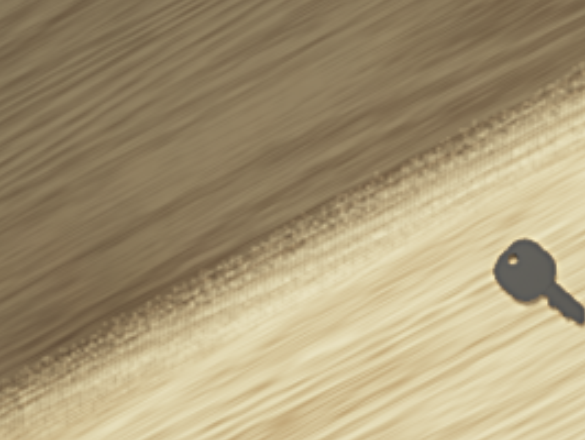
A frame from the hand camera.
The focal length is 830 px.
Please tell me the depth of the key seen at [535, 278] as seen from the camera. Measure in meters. Looks like 0.31 m.
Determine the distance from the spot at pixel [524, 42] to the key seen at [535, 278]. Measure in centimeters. roughly 9 cm
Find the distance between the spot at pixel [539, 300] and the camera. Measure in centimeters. I'd estimate 31 cm.
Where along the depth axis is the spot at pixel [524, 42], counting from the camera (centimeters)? Roughly 32 cm from the viewpoint.
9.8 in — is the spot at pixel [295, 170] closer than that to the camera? no
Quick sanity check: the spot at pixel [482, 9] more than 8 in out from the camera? yes
